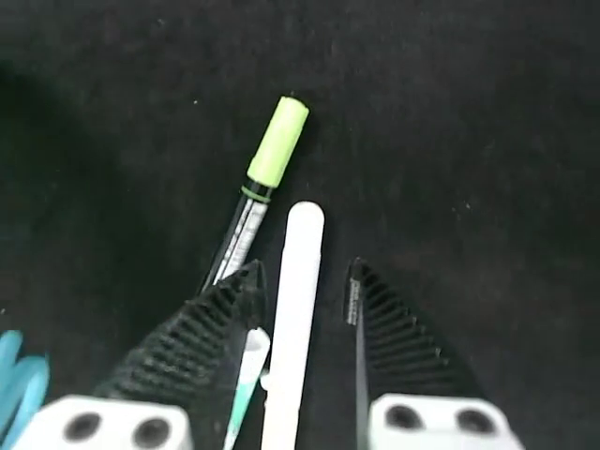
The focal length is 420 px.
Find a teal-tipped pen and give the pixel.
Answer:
(246, 370)

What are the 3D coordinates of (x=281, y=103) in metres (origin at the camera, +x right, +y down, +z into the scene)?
(-0.004, -0.035, 0.129)

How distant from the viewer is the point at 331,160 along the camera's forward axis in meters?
0.137

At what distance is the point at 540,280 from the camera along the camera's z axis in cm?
14.1

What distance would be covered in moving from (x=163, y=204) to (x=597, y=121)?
139mm

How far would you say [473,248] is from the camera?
0.459 ft

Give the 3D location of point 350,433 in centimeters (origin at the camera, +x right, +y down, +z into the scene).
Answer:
(2.1, 8.2, 16.3)

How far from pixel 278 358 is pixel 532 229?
9.4 cm

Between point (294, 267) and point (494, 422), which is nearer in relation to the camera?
point (494, 422)

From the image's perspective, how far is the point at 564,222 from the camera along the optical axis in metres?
0.135

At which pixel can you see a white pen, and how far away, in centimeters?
(295,300), 14.1 centimeters

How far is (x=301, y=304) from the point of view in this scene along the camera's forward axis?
0.141m

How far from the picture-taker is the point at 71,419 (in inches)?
2.89

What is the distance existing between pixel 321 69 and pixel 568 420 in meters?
0.151

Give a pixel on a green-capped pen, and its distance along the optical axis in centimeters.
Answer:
(272, 149), 12.9 centimeters

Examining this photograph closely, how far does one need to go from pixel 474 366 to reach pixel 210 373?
10.4cm

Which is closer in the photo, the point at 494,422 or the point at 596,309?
the point at 494,422

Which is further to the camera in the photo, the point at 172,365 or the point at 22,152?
the point at 22,152

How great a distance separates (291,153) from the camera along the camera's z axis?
0.437 feet

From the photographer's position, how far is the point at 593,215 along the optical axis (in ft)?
0.437
